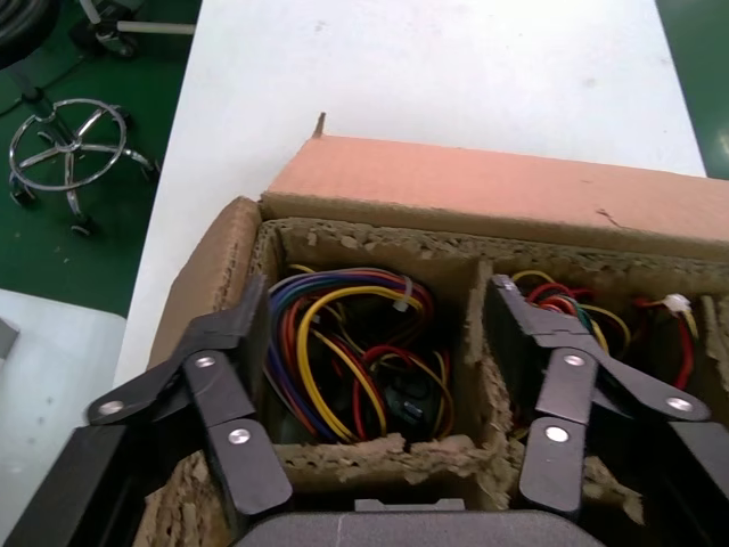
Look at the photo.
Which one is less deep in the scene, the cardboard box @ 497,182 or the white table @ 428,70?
The cardboard box is closer to the camera.
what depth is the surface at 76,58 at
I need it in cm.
It's 155.7 cm away.
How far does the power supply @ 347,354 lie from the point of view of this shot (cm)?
18.9 cm from the camera.
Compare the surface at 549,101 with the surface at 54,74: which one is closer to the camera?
The nearer one is the surface at 549,101.
